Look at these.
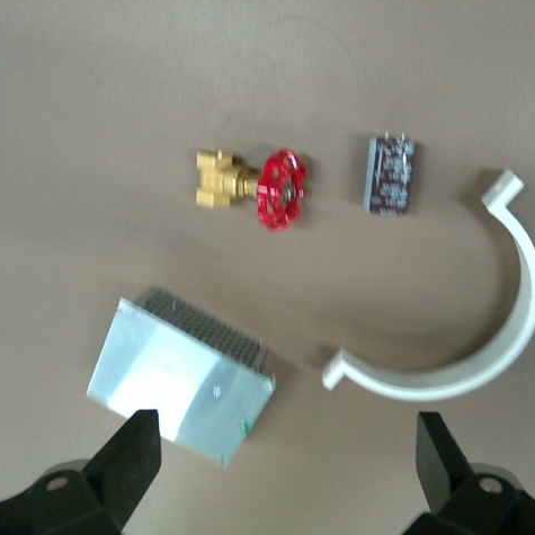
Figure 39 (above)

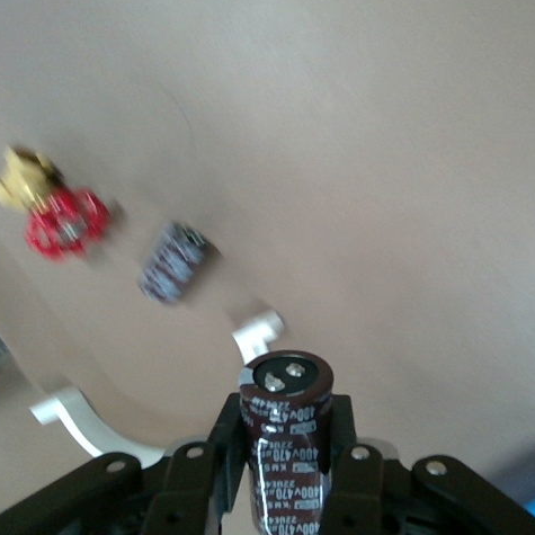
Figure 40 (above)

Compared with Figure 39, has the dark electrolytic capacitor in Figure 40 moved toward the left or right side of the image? left
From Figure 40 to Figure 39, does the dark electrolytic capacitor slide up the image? yes
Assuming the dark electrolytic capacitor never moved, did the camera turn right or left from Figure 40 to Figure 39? left
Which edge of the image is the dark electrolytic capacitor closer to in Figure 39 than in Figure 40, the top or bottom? top
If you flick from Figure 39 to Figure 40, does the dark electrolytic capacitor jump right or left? left
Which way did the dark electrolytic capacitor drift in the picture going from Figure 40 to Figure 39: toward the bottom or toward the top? toward the top
